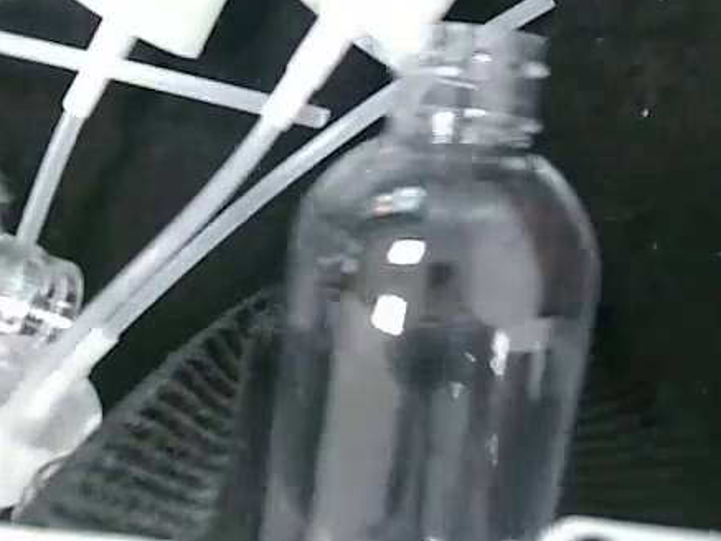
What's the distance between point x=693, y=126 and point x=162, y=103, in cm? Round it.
8 cm.
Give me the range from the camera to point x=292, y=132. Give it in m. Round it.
0.12 m.
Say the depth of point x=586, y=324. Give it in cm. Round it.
11 cm.
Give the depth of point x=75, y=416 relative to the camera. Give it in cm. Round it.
12 cm.
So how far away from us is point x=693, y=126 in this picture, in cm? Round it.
11 cm.
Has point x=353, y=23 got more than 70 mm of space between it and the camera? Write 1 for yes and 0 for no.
1
